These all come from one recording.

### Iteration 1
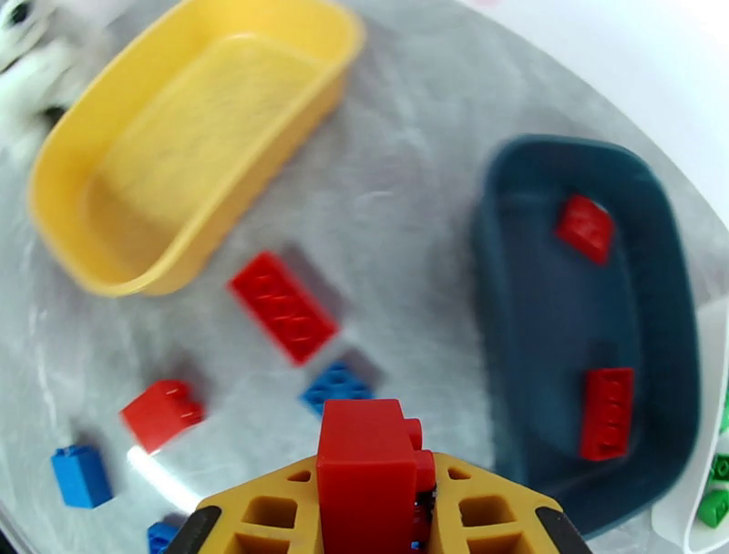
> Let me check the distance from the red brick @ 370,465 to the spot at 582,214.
about 0.25 m
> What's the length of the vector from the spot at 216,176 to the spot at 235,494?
about 0.23 m

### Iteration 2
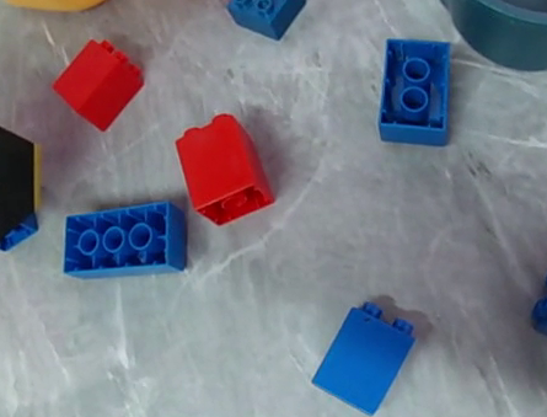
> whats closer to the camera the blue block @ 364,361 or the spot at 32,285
the blue block @ 364,361
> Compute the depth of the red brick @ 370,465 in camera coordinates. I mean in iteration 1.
about 0.06 m
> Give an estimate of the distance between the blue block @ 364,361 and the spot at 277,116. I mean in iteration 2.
about 0.13 m

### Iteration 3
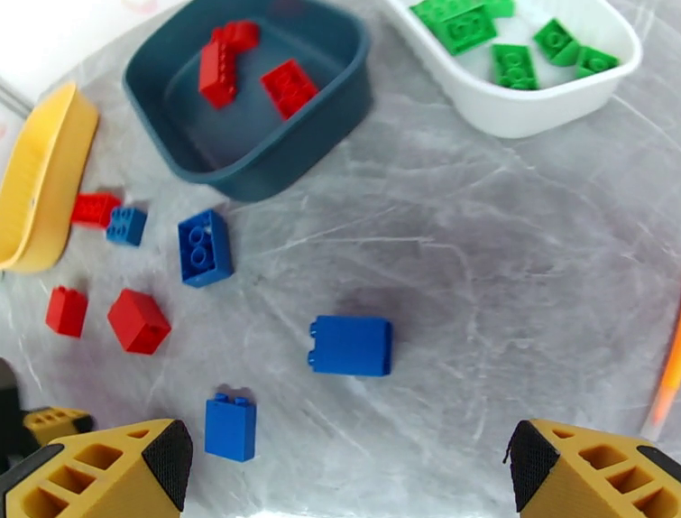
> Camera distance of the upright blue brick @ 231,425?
about 0.22 m
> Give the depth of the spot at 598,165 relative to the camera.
about 0.21 m
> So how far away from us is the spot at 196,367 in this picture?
about 0.26 m

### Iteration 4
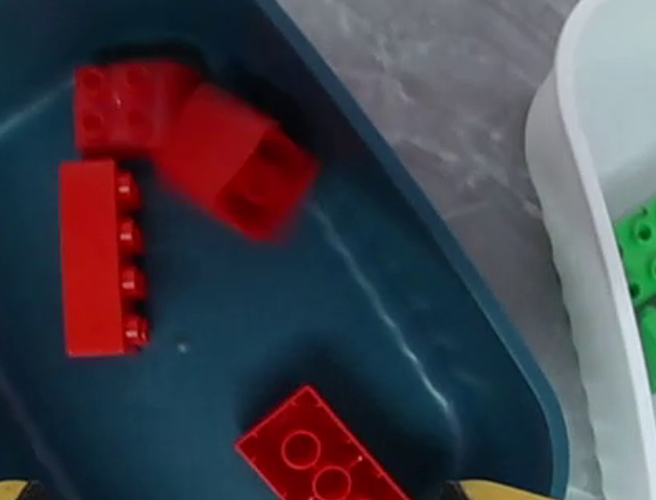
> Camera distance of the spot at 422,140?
about 0.27 m
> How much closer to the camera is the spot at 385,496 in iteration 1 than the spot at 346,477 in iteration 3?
0.15 m
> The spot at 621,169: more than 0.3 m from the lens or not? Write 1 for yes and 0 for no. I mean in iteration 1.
0
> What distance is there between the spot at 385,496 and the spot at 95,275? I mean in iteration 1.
about 0.20 m
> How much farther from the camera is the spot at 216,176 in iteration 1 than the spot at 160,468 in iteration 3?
0.17 m
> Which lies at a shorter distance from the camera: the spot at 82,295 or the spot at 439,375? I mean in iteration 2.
the spot at 439,375
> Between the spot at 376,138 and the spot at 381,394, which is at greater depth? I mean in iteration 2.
the spot at 376,138
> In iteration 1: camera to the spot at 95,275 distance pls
about 0.17 m
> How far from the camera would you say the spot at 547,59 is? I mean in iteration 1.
about 0.31 m
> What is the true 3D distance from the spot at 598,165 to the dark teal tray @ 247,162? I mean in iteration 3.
about 0.23 m
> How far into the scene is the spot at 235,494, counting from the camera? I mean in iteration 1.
about 0.07 m
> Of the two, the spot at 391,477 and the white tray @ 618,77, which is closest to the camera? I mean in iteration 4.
the spot at 391,477
